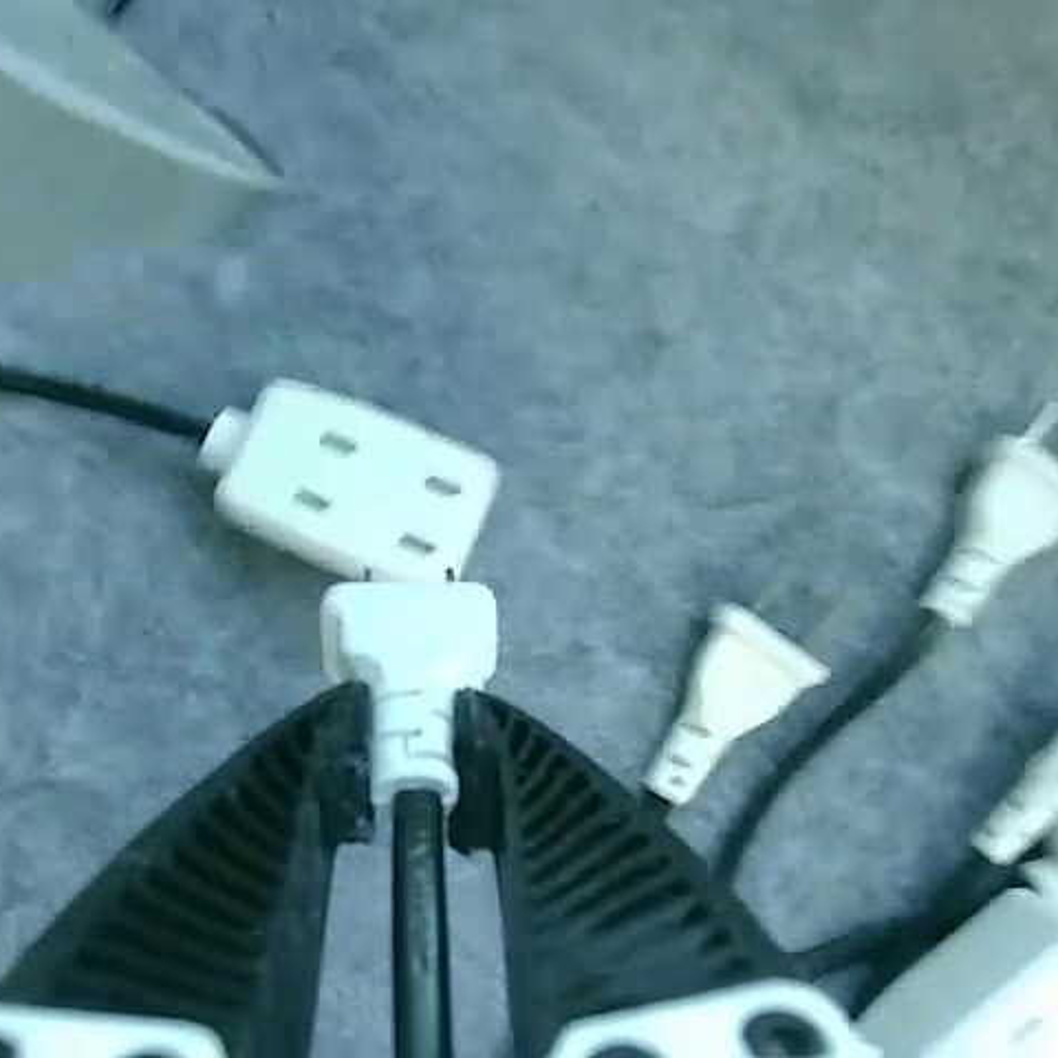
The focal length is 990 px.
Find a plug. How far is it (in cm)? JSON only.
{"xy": [1030, 497], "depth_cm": 20.2}
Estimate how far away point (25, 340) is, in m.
0.207
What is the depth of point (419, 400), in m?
0.208
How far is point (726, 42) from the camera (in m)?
0.225
